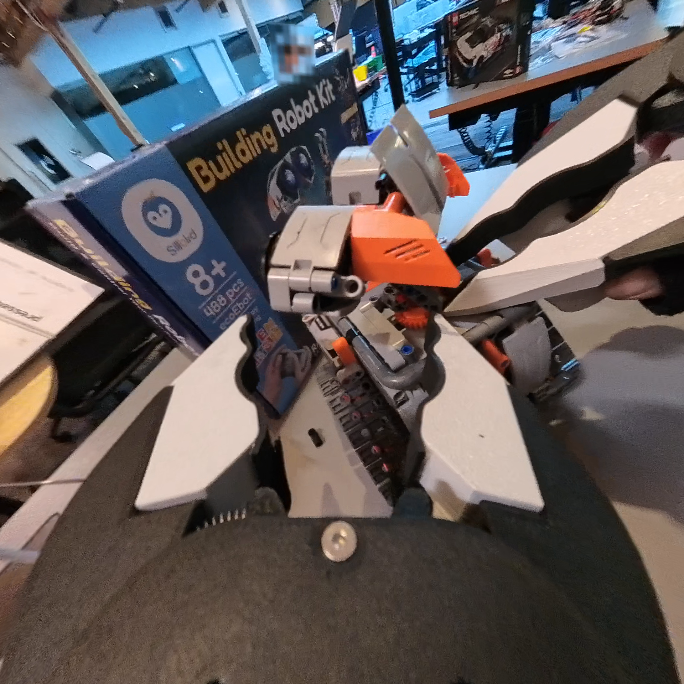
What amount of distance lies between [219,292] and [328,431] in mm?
149

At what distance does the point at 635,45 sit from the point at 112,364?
2189 millimetres

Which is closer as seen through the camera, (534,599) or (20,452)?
(534,599)

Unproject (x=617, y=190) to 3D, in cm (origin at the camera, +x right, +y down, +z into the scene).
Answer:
(10.4, -5.7, 10.8)

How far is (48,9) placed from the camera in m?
4.066

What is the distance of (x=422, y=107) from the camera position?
391.0 centimetres

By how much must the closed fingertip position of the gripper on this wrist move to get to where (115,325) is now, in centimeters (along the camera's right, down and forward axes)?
(-92.0, -5.0, 101.6)

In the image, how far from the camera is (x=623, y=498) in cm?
16.4

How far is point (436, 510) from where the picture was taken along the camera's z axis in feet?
0.232

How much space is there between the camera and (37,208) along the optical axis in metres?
0.147

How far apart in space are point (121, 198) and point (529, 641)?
0.216 meters

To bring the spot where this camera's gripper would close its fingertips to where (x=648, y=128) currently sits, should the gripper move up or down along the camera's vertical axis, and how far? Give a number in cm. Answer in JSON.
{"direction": "up", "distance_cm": 7.2}

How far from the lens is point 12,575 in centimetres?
27.4

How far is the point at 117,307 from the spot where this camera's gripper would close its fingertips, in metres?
1.366

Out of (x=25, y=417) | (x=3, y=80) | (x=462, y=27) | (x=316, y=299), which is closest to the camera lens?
(x=316, y=299)

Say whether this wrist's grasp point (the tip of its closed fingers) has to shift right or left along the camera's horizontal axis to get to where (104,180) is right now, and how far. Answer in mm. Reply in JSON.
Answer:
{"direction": "left", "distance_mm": 120}

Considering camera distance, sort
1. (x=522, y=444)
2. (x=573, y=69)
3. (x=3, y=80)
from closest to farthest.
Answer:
1. (x=522, y=444)
2. (x=573, y=69)
3. (x=3, y=80)

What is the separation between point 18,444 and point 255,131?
0.241m

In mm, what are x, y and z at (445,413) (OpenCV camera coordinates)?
(28, 20, 78)

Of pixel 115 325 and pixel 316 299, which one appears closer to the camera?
pixel 316 299

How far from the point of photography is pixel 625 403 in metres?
0.194

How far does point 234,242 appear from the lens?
0.696ft

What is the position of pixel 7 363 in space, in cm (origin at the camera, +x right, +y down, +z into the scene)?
(-17.2, 1.1, 14.8)

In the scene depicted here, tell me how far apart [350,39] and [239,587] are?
12.418ft

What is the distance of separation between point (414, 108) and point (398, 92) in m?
3.661

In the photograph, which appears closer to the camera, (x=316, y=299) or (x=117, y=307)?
(x=316, y=299)

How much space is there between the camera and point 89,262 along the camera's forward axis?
17.6 centimetres
